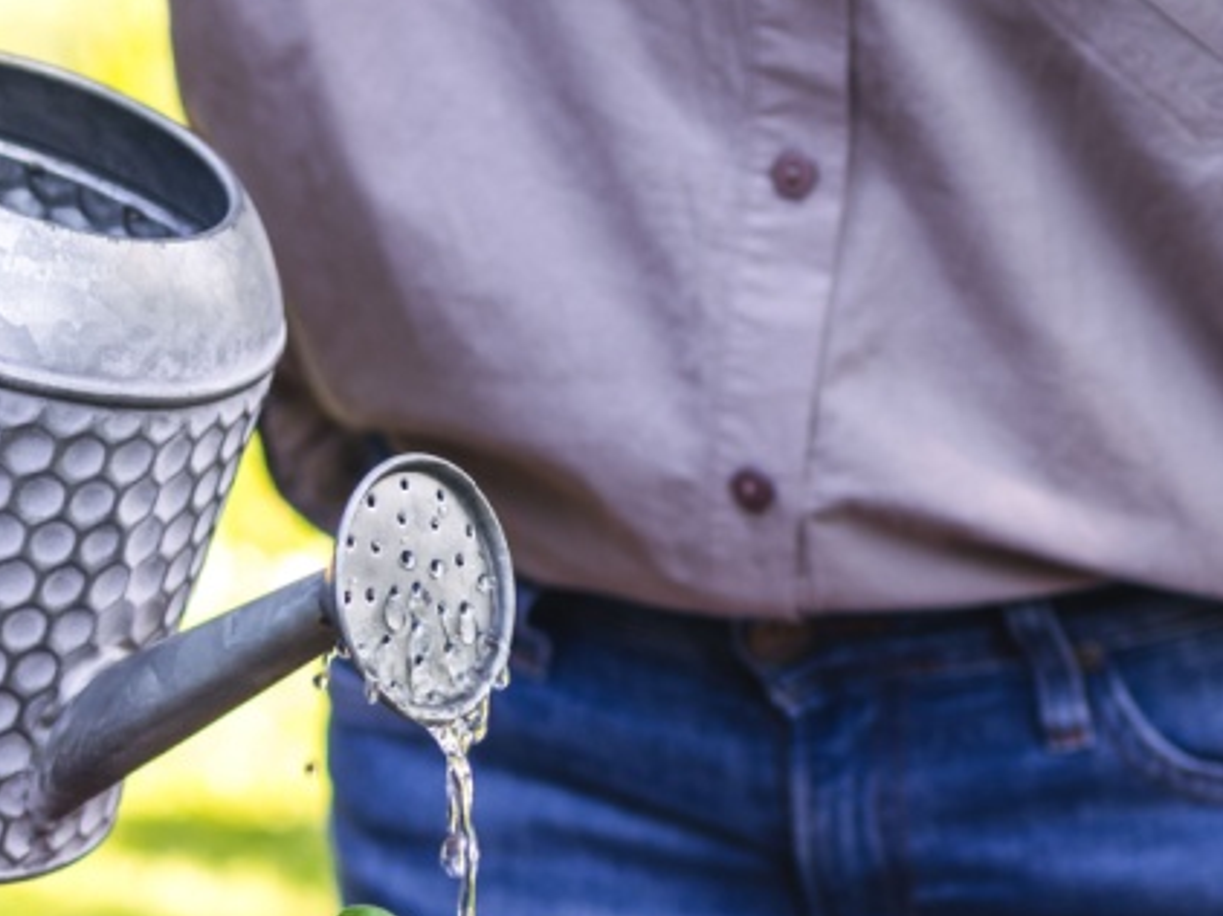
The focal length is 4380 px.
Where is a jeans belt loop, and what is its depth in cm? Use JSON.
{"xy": [1053, 676], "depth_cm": 139.8}
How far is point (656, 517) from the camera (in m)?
1.367
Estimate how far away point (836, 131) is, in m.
1.347
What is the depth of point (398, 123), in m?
1.360
